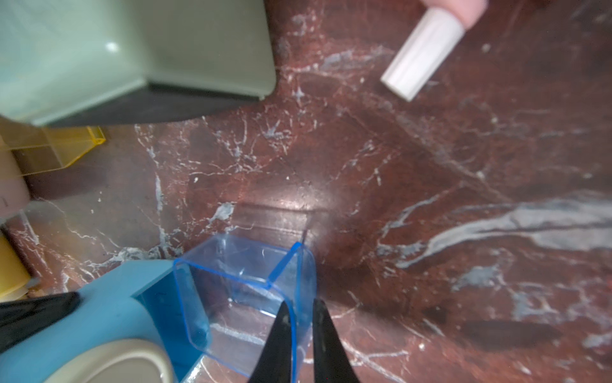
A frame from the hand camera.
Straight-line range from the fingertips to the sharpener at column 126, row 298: 8.0 cm.
